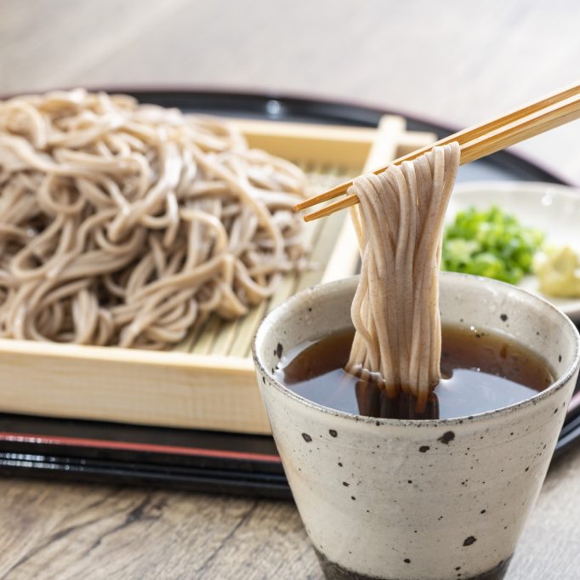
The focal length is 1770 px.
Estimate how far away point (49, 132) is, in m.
0.672
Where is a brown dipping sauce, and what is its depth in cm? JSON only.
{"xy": [455, 394], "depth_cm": 46.4}
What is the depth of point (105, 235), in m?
0.646
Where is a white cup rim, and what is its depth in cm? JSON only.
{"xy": [423, 423], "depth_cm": 42.5}
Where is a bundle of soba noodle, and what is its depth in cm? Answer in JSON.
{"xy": [84, 222], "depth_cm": 64.4}
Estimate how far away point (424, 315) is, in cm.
45.1
